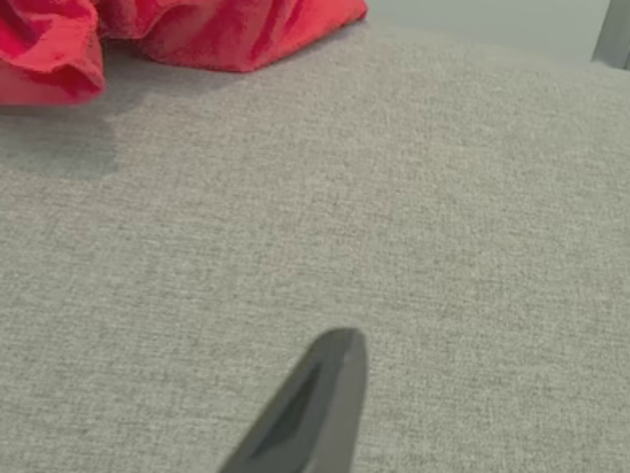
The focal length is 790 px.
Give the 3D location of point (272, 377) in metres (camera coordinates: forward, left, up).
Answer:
(0.235, 0.012, -0.041)

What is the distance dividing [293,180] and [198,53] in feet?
0.29

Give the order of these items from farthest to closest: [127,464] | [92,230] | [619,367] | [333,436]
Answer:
[92,230]
[619,367]
[127,464]
[333,436]

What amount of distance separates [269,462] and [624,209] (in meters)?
0.27

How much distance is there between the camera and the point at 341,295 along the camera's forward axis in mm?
262

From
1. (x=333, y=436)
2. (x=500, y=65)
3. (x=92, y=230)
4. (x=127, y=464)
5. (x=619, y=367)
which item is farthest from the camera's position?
(x=500, y=65)

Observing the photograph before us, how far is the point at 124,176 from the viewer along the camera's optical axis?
0.30 metres

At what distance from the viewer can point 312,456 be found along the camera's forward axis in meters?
0.08

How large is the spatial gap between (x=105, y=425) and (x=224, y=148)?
0.13 m

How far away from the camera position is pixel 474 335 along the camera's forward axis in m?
0.25

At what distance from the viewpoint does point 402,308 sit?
0.26 meters

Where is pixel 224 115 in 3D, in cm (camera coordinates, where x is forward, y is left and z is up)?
(33.9, 3.5, 4.8)

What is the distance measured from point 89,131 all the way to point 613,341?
20.9 cm

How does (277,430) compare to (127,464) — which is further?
(127,464)

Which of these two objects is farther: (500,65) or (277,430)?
(500,65)

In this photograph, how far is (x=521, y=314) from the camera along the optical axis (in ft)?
0.85

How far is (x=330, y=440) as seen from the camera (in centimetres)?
8.7

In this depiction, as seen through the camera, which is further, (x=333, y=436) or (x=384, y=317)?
(x=384, y=317)

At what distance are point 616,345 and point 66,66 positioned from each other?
199 millimetres

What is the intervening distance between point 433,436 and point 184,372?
0.242 ft

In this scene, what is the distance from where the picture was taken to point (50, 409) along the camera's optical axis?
8.87 inches

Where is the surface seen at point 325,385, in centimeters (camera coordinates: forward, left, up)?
(9.2, -0.1, -1.7)

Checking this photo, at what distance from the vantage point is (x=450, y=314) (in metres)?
0.26
